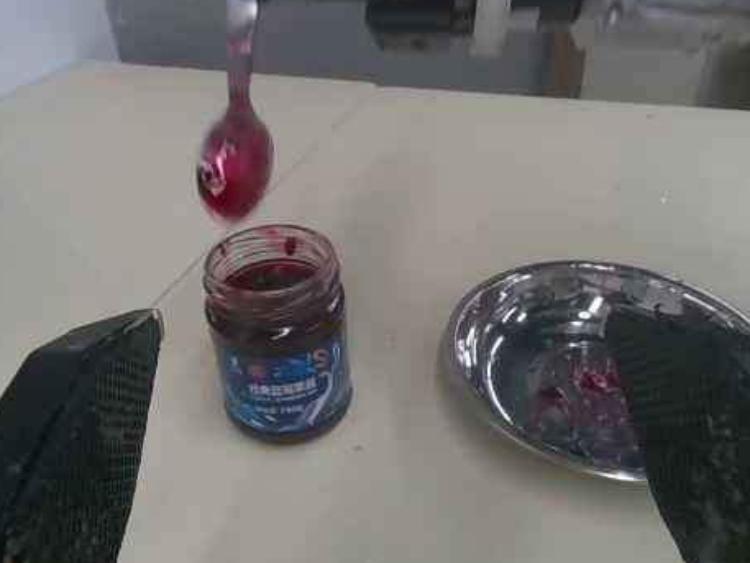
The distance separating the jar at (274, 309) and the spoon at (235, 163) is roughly 6.1 centimeters.
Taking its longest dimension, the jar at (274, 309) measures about 9.2 centimeters.
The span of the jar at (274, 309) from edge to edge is 5.1 centimeters.
